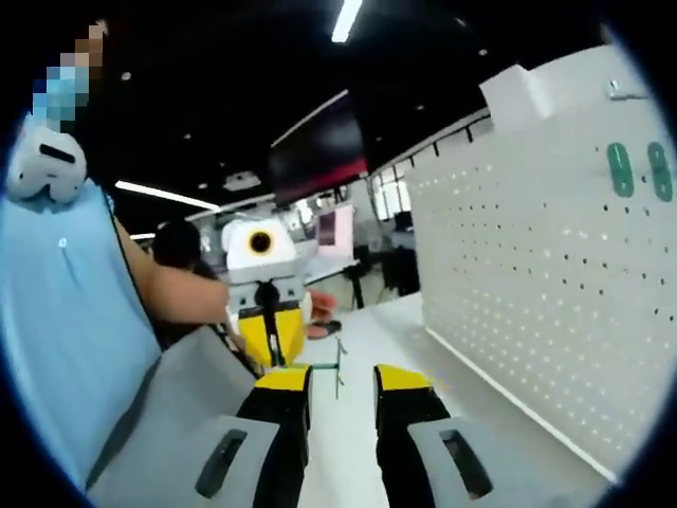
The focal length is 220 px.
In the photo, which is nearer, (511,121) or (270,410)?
(270,410)

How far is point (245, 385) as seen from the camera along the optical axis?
35.8 centimetres

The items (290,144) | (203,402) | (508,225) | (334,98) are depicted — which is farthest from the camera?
(290,144)

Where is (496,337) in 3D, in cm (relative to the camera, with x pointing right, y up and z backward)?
(23.2, -11.4, -26.6)

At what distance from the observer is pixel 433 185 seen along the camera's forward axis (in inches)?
14.20

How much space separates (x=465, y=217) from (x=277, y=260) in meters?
0.272

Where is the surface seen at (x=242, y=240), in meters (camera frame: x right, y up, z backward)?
(-0.104, 0.022, -0.217)

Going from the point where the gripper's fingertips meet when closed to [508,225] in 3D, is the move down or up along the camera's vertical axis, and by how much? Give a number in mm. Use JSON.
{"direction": "up", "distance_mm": 99}

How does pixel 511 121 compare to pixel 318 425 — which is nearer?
pixel 318 425

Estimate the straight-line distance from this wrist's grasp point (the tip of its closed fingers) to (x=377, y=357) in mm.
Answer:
357

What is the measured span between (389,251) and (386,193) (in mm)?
3019

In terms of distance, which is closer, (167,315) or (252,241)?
(252,241)

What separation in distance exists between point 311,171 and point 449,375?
0.828m

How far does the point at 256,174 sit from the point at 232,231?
4.930 m

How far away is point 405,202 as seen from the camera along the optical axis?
5.048 meters

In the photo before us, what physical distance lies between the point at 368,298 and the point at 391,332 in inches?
103.05

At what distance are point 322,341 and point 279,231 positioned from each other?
405 millimetres

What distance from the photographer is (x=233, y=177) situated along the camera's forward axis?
4.228 metres

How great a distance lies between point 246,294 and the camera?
0.665ft

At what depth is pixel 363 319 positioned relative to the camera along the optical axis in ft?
2.104

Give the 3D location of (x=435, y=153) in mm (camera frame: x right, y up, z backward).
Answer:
(1912, 2215, -3958)

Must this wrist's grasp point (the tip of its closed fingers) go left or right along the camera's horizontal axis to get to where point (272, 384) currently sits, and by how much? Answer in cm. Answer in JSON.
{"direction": "left", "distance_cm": 4.1}

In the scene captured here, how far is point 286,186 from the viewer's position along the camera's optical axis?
986mm

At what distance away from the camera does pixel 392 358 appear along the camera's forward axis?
16.88 inches

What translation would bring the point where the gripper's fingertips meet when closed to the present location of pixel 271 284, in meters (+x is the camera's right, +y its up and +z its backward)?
(-0.087, 0.031, -0.101)

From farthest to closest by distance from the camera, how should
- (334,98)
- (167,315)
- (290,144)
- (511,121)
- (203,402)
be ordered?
(511,121)
(290,144)
(334,98)
(167,315)
(203,402)

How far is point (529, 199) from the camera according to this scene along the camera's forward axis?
176 millimetres
